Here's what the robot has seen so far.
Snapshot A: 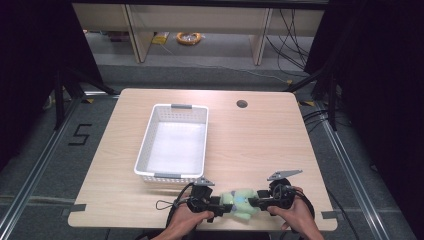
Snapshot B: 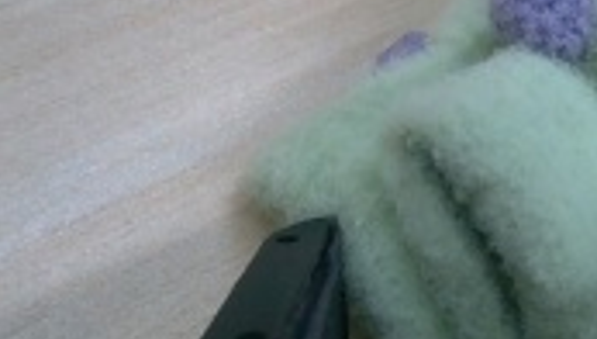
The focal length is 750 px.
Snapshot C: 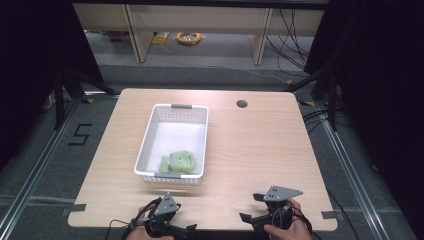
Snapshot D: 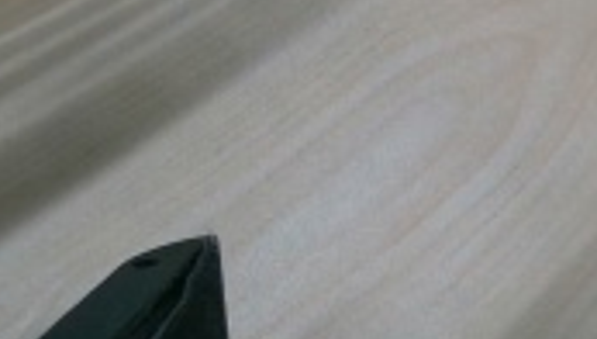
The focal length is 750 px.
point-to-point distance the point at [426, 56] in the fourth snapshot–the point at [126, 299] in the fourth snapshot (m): 0.095
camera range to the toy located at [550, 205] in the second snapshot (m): 0.095
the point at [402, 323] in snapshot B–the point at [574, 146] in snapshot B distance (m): 0.034
